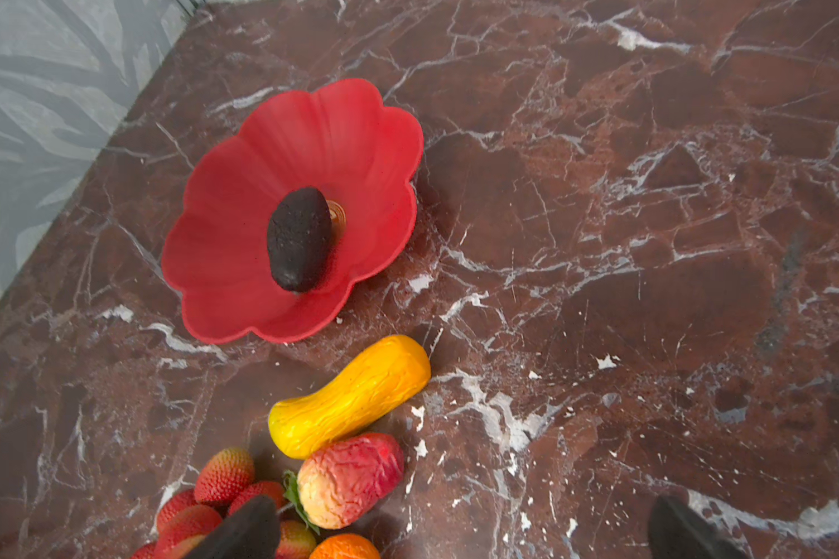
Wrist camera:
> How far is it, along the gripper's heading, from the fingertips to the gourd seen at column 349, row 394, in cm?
14.1 cm
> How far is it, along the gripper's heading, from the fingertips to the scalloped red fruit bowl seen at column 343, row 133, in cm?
34.6 cm
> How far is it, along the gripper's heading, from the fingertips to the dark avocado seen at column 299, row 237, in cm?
24.3 cm
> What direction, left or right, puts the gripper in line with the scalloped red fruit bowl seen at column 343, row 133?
Left
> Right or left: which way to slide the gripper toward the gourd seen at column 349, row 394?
Left
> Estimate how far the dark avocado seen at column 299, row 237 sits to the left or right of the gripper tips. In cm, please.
Left: 13.0 cm
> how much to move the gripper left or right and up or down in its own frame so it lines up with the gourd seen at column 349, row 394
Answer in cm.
Left: 7.2 cm, down: 8.4 cm
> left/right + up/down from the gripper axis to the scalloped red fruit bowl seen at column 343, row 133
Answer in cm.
Left: 11.1 cm, up: 5.3 cm
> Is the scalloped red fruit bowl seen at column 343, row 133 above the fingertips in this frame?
Yes
